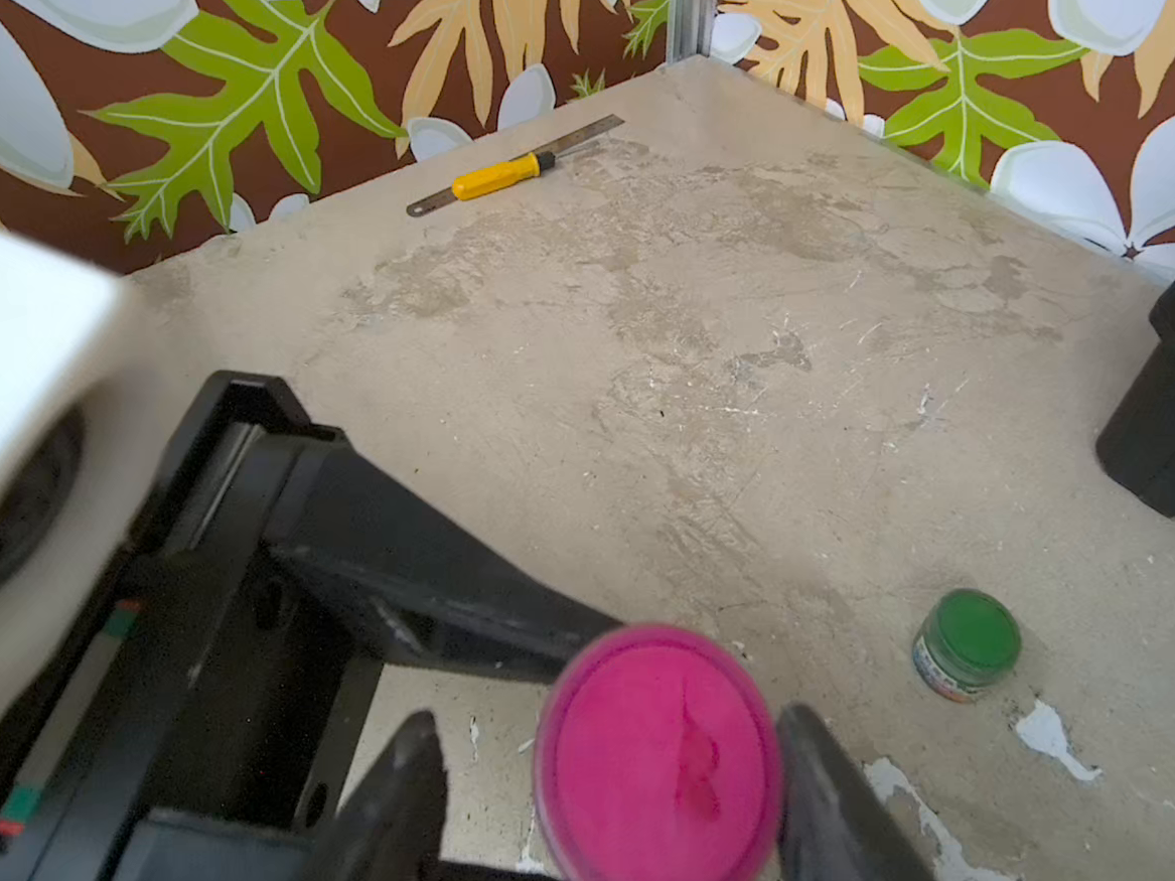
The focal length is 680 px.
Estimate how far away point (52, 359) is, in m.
0.052
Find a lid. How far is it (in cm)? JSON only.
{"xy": [659, 776], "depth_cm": 8.7}
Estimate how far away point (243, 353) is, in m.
0.443
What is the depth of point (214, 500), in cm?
12.2
